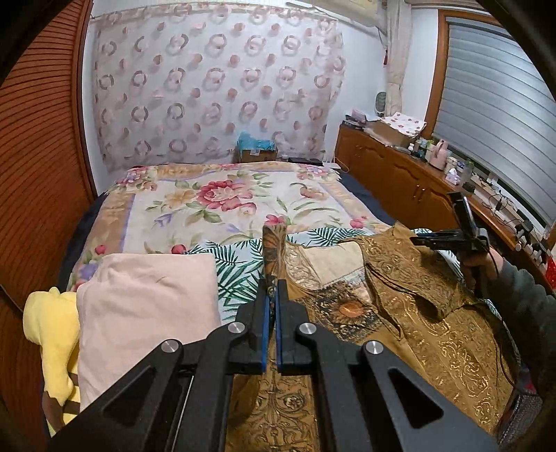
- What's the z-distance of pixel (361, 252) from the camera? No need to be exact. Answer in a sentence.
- Measured from the camera, pixel (361, 252) is 1 ft away.
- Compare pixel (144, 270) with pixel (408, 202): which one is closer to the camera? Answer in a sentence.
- In the depth comparison of pixel (144, 270) and pixel (408, 202), the closer one is pixel (144, 270).
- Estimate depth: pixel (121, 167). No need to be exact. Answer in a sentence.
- The camera sees pixel (121, 167) at a depth of 5 ft.
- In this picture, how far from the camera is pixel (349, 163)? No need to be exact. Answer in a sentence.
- The distance between the lens and pixel (349, 163) is 6 ft.
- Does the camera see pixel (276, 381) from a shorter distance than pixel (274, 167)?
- Yep
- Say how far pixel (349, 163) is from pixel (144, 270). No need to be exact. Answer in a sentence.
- Between pixel (349, 163) and pixel (144, 270), the distance is 7 ft.
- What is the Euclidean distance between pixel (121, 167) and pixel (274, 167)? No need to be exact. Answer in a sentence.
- A straight line from pixel (121, 167) to pixel (274, 167) would be 5 ft long.
